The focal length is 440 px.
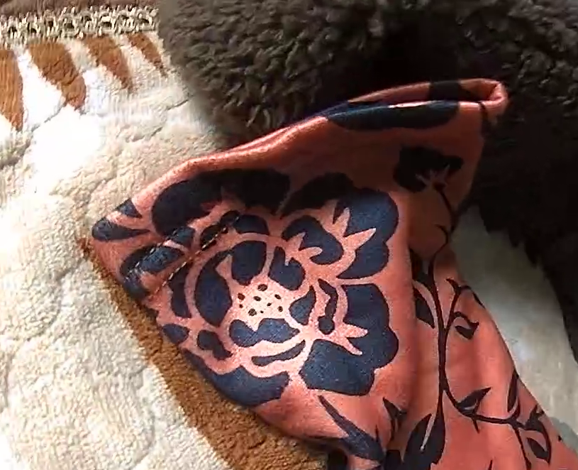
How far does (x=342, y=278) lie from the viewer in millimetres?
120

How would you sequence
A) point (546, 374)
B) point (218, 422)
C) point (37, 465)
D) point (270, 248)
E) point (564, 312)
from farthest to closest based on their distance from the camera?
point (564, 312) > point (546, 374) > point (270, 248) > point (218, 422) > point (37, 465)

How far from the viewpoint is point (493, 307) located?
0.181 m

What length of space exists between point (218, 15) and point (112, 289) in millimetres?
85

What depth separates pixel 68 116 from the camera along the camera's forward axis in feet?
0.380

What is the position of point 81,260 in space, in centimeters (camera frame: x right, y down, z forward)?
(-5.2, 0.3, 10.0)

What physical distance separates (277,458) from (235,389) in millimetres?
22

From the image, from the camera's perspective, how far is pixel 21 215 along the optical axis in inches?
3.83

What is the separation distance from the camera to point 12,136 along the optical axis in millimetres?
104

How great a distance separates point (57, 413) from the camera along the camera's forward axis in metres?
0.081

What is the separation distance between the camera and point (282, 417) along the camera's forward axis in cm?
10.1

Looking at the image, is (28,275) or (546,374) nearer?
(28,275)

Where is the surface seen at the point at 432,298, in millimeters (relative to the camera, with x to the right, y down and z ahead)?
(51, 22, 149)

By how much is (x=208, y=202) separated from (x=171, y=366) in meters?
0.043

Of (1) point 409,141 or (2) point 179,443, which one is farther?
(1) point 409,141

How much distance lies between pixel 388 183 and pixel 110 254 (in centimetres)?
8.1

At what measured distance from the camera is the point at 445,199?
13.5 centimetres

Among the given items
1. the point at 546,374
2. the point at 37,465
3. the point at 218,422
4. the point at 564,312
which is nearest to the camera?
the point at 37,465

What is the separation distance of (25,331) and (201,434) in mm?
50

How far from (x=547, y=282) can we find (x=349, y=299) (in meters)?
0.164

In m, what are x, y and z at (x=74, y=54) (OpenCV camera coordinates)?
(-0.072, -0.065, 0.125)

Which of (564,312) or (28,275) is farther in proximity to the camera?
(564,312)

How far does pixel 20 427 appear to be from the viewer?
76mm
